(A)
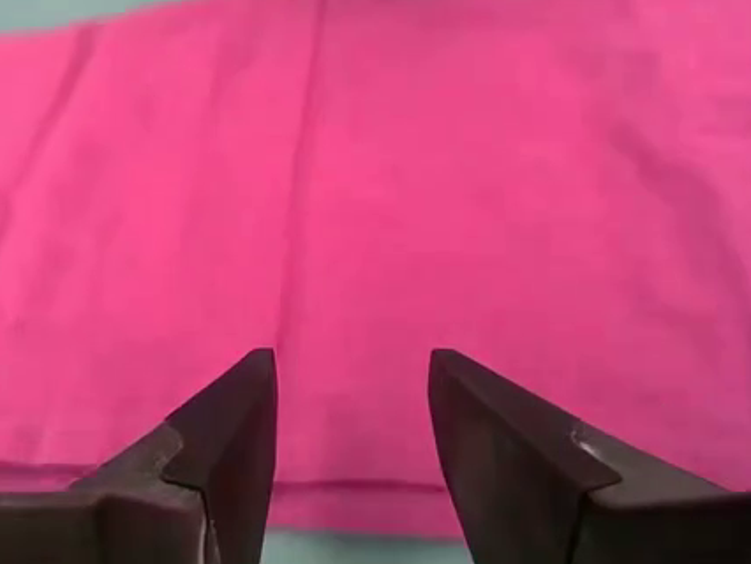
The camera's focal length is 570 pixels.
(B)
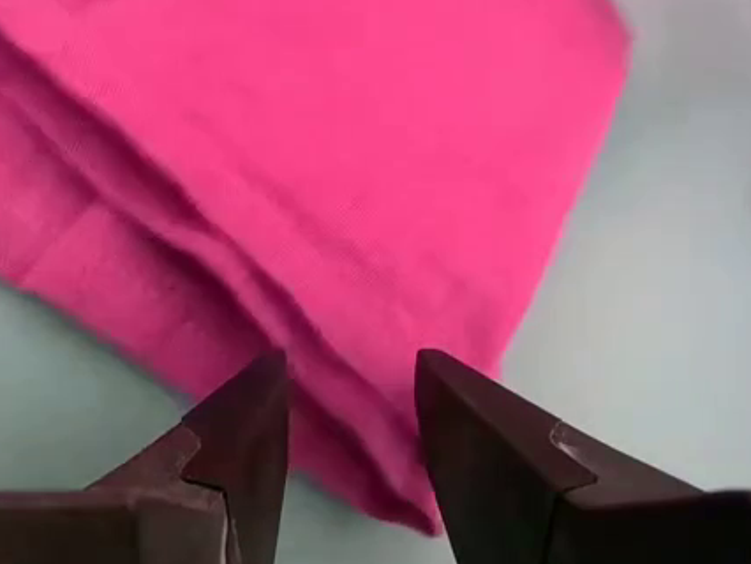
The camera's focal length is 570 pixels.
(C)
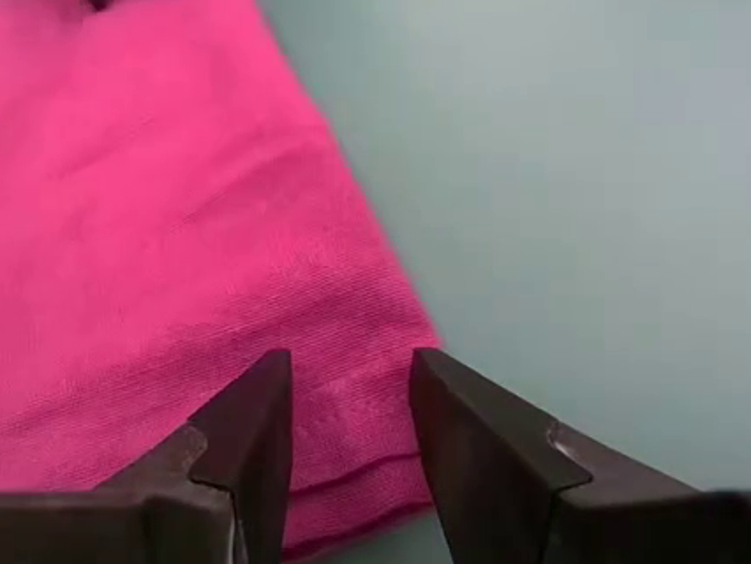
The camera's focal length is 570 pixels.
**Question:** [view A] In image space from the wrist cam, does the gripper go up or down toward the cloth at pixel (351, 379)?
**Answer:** Looks like down.

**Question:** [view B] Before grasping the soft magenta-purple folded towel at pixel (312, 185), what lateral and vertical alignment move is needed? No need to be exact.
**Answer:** Jog 7 mm to the left and 31 mm up.

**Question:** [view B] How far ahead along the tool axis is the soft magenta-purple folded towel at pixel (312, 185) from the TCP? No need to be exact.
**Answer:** Around 32 mm forward.

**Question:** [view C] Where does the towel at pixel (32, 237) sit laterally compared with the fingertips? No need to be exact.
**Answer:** 83 mm to the left, more or less.

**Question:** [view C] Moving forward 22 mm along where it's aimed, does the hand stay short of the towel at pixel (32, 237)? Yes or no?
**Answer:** yes

